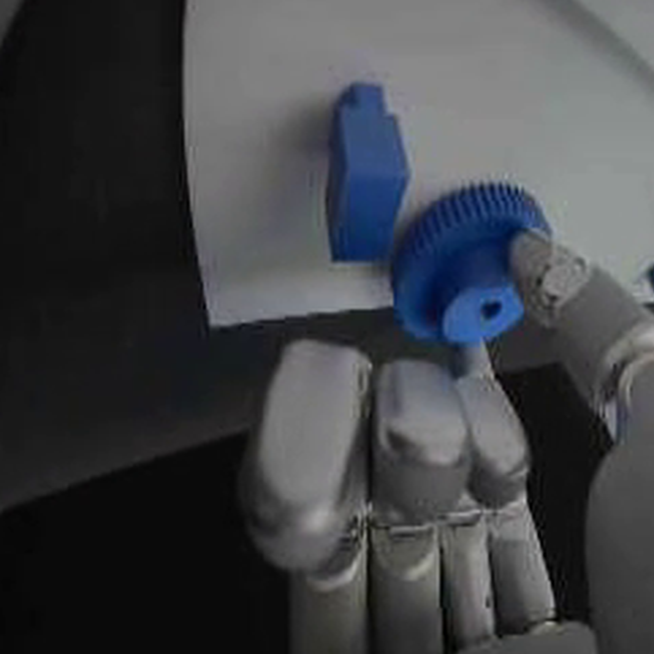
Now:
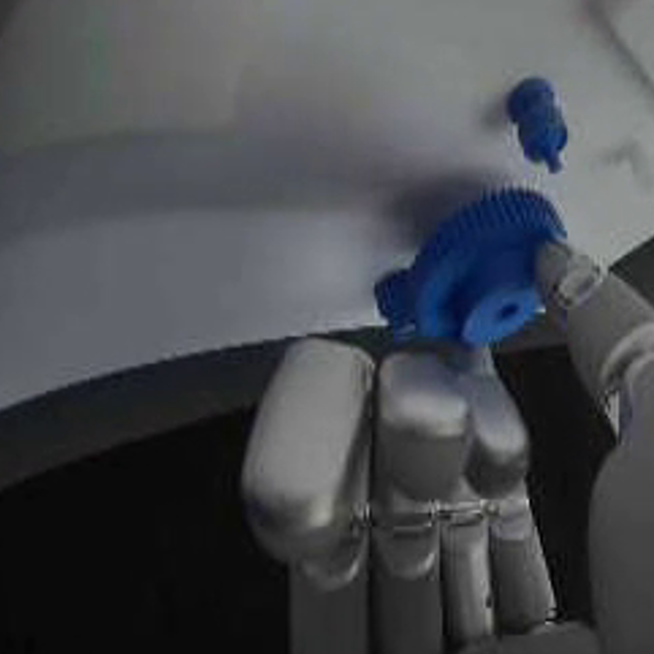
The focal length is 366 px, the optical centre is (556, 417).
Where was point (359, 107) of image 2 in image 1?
out of view
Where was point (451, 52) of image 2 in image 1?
out of view
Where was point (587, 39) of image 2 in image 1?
out of view
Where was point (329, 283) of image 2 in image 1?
[636, 260]
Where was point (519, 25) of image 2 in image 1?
out of view
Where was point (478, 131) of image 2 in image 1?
out of view
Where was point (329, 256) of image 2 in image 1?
out of view
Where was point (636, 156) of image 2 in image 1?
out of view
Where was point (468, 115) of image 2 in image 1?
out of view
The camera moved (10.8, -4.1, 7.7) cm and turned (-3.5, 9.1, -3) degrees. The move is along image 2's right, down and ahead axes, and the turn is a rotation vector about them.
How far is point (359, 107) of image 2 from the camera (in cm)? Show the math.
Same point in image 1: out of view, so can't triangulate
Depth ≈ 6.7 cm
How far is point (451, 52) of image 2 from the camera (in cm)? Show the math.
Same point in image 1: out of view, so can't triangulate
Depth ≈ 6.5 cm
